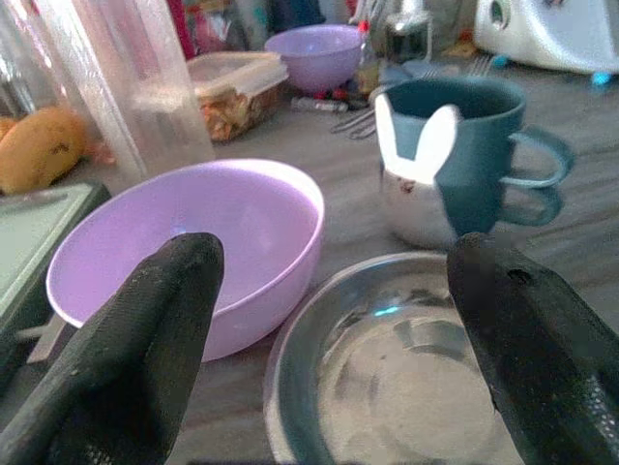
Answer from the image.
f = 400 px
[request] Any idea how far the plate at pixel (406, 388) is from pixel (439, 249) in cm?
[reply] 9.3
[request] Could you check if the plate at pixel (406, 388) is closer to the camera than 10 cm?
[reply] No.
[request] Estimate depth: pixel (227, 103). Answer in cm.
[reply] 41.2
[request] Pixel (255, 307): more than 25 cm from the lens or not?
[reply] No.
